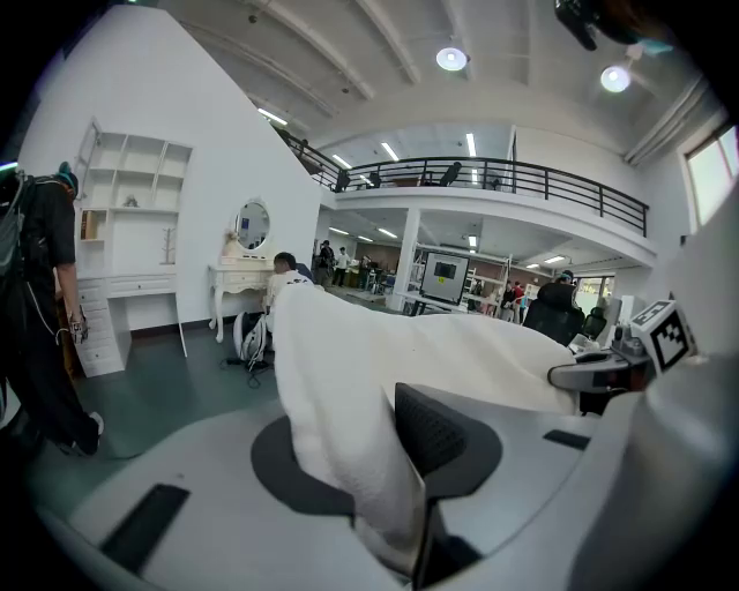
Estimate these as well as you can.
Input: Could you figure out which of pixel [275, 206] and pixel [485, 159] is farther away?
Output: Pixel [485, 159]
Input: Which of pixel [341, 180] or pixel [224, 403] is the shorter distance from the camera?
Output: Pixel [224, 403]
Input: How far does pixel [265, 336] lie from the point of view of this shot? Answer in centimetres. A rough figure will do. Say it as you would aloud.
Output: One hundred thirty-one centimetres
